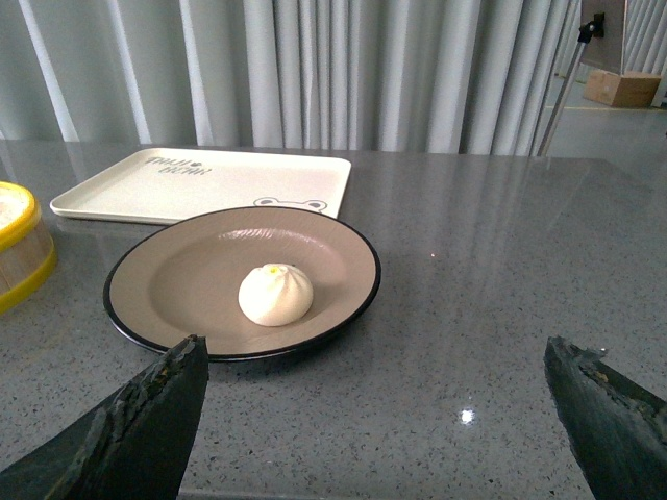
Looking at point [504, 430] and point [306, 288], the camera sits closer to point [504, 430].
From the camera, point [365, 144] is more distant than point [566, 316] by 441 mm.
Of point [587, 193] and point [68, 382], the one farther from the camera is point [587, 193].
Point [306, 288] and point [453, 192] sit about 385 mm from each other.
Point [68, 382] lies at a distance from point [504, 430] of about 308 mm.
